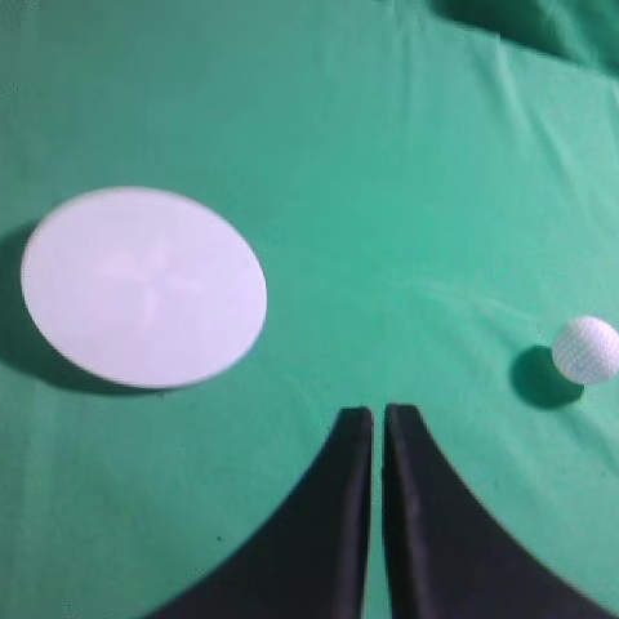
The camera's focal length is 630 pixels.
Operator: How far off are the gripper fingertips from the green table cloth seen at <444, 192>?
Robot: around 37.1cm
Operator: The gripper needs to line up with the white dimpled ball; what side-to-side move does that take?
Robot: right 12.0cm
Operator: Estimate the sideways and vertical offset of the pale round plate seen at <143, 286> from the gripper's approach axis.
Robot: left 12.1cm, down 4.4cm
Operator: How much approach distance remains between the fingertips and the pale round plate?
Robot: around 20.4cm
